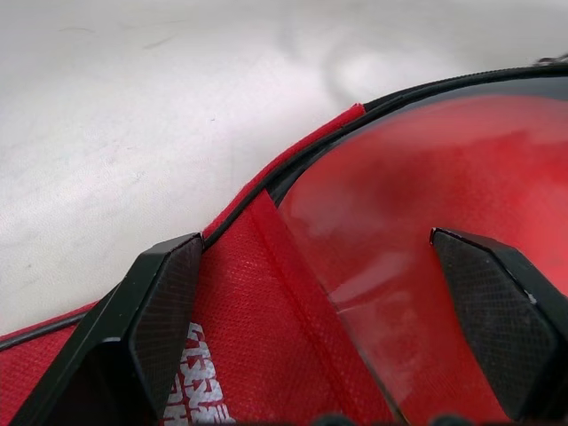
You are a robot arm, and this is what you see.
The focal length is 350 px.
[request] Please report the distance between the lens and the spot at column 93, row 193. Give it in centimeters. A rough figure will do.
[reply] Approximately 14 cm.
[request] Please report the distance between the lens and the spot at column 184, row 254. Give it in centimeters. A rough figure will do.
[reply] Approximately 9 cm.
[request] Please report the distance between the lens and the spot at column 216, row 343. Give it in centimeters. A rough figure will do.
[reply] Approximately 9 cm.
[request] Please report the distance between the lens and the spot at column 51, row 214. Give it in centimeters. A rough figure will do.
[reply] Approximately 13 cm.
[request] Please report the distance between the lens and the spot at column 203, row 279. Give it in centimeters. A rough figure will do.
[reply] Approximately 10 cm.
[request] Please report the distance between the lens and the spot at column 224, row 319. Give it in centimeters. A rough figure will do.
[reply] Approximately 9 cm.
